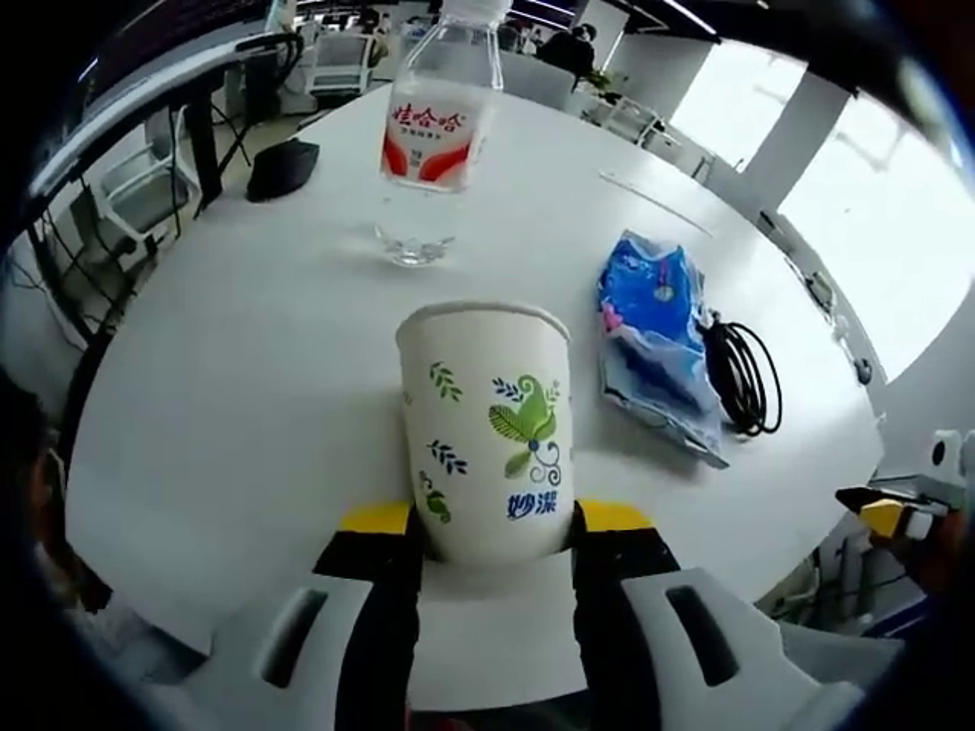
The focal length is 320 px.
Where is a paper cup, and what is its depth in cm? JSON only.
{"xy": [485, 364], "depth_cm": 9.4}
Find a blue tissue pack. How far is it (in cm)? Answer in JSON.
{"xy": [651, 285], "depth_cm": 23.0}
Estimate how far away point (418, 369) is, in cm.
9.9
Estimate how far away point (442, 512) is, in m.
0.090
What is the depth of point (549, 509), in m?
0.091
